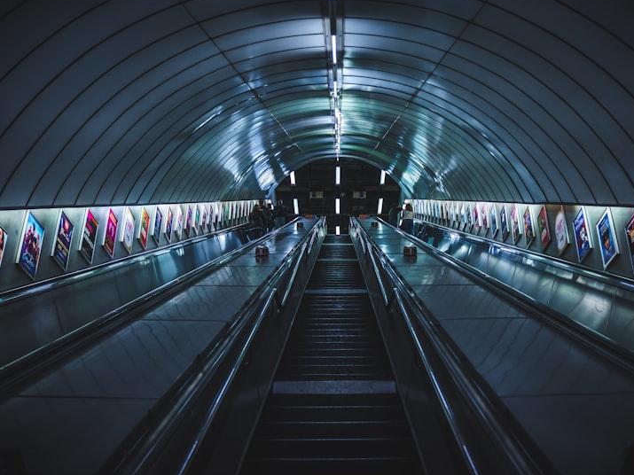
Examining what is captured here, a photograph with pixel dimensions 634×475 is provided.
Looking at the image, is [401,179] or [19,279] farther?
[401,179]

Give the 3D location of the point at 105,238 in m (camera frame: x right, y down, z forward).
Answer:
(-6.74, 0.03, 15.35)

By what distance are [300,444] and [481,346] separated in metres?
2.02

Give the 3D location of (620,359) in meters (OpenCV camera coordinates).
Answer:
(2.66, 1.07, 3.94)

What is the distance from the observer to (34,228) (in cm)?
1167

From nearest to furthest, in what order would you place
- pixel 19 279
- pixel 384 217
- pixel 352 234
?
pixel 19 279 < pixel 352 234 < pixel 384 217

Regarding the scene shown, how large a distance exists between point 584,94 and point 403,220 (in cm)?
2416

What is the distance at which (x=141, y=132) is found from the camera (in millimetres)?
13483

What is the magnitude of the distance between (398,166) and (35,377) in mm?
38521

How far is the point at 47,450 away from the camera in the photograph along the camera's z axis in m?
2.79

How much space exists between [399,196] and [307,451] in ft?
182

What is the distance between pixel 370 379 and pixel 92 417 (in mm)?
3675

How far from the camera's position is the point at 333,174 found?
5666 centimetres

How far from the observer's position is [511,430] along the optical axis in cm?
267

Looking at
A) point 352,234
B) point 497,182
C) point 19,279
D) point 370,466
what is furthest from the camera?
point 352,234

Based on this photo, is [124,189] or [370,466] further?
[124,189]

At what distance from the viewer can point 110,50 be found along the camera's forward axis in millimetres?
8813

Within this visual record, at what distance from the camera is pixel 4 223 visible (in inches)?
421

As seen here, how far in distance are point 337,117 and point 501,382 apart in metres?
20.6

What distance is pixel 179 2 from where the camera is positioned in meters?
8.22

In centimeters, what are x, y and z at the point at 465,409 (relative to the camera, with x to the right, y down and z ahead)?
(105, 121, 325)

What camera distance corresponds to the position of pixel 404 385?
5183mm
